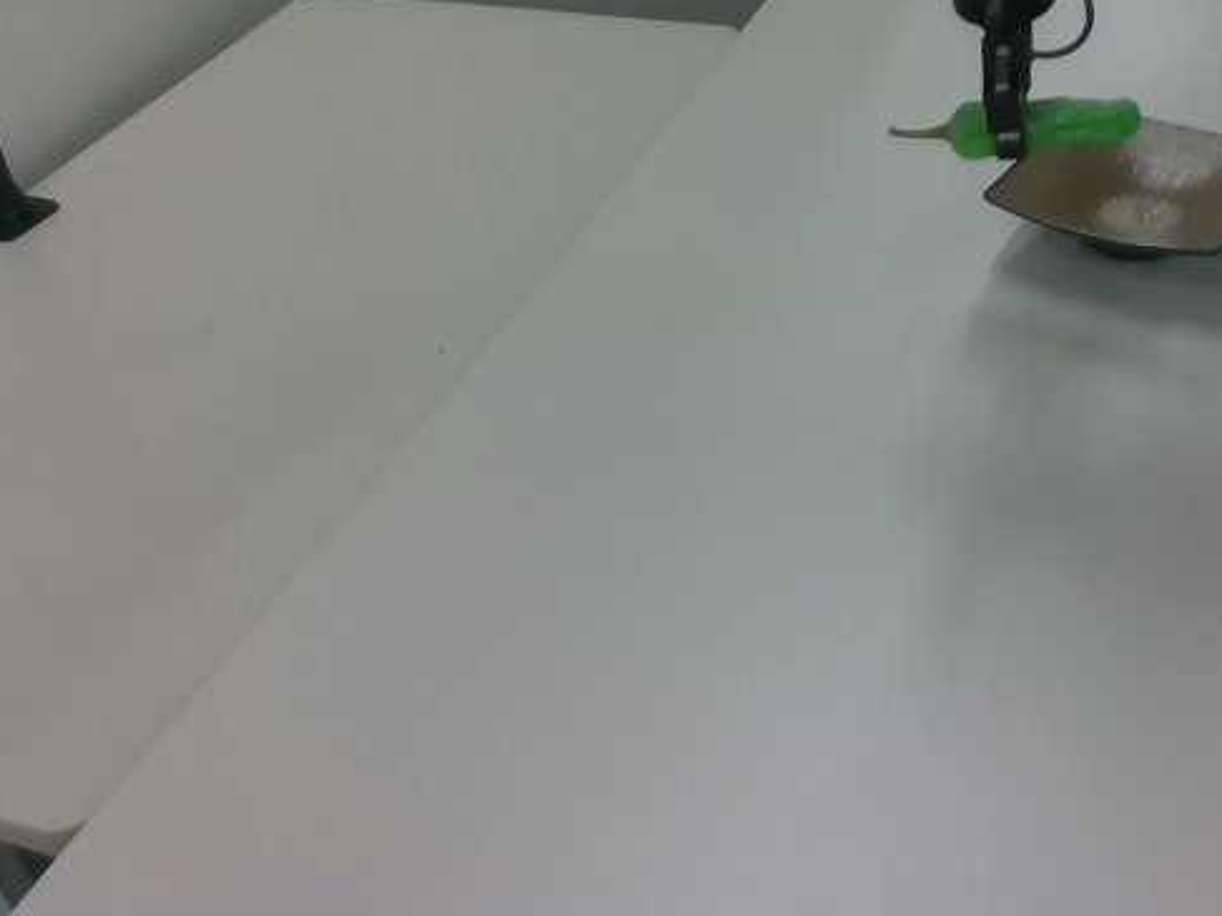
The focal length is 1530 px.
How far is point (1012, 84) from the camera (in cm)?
109.3
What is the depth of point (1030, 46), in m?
1.118
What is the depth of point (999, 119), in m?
1.139
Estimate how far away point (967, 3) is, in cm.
109.1
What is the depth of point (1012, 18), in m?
1.084
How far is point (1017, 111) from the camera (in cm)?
111.5
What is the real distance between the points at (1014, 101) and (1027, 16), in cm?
6.0
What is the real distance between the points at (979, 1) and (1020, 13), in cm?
3.0
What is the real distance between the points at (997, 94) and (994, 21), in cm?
5.1
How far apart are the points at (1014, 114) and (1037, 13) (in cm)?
7.4
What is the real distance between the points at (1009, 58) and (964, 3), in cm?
5.2
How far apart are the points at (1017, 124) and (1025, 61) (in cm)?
4.6
